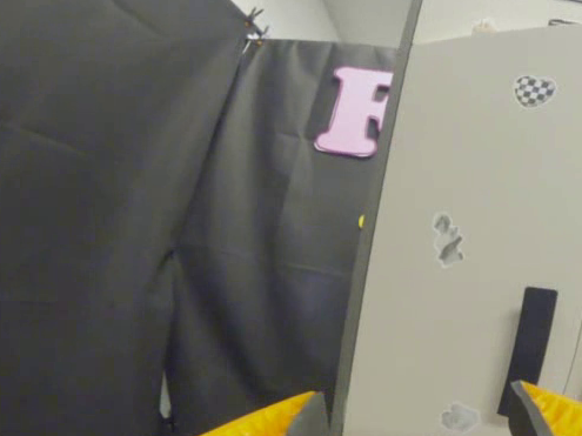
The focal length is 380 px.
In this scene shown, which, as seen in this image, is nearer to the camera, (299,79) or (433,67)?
(433,67)

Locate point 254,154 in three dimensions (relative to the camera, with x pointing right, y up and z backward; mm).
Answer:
(-119, 218, -1152)

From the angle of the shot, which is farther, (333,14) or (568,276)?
(333,14)

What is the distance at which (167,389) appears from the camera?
1.056 meters

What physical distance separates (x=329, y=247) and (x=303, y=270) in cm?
10.4

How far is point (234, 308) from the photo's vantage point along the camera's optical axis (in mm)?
1048

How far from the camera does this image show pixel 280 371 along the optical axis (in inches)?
39.36

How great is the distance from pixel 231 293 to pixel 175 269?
0.617 feet

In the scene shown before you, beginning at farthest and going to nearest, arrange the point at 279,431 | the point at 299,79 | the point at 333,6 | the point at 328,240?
the point at 333,6
the point at 299,79
the point at 328,240
the point at 279,431

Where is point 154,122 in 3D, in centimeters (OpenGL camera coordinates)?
(-40.7, 29.1, -100.2)

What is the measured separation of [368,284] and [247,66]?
3.535 ft

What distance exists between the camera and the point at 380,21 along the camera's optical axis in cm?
255.6

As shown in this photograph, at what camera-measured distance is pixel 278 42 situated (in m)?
1.261

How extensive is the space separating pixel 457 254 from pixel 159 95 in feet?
3.115

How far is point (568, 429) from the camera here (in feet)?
0.258

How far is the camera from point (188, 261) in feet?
3.585

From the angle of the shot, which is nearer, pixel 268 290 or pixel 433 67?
pixel 433 67

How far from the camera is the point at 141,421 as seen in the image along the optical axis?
0.927 metres

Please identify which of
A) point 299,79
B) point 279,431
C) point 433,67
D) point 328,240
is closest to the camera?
point 279,431

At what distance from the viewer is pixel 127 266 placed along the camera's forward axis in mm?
956

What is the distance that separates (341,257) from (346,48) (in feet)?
2.712

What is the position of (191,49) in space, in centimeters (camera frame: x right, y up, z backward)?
(-35.7, 57.9, -106.3)

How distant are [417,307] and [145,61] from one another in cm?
98.5
